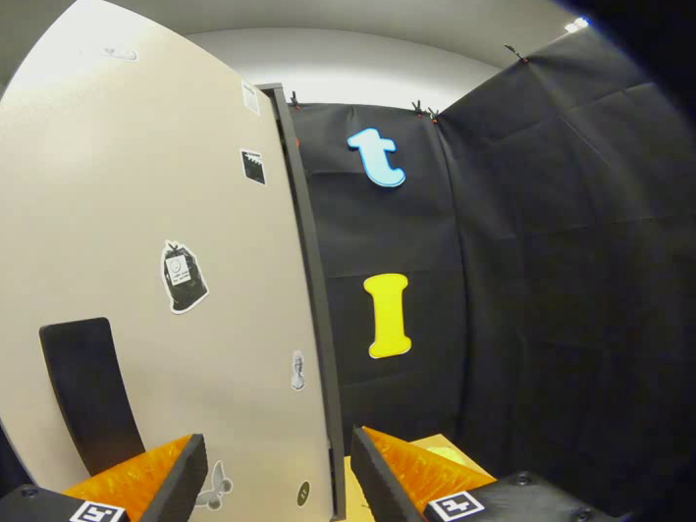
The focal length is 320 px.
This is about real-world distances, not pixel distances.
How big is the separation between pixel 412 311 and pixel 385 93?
37.15 inches

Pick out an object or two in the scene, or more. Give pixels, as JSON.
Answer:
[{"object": "dark handle", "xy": [88, 390]}]

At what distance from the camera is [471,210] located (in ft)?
3.206

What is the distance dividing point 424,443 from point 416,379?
0.812ft

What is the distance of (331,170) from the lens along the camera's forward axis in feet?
3.000

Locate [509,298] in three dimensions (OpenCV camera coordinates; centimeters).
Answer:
(48.6, 10.7, 84.4)

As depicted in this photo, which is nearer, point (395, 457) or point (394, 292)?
point (395, 457)

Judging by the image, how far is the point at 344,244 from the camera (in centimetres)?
89.7

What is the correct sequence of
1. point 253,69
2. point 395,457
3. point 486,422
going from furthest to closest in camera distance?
point 253,69 > point 486,422 > point 395,457

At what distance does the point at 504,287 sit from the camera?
2.844 feet

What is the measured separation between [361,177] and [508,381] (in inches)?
32.55

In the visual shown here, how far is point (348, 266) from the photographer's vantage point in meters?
0.895

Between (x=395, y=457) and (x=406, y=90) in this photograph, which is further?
(x=406, y=90)

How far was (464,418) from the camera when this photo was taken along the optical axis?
0.946m

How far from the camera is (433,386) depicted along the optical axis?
0.943 metres

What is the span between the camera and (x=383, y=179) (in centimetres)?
95.4

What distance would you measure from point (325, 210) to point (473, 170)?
51.7 cm

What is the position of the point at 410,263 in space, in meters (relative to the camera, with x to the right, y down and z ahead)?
(0.194, 0.006, 0.957)
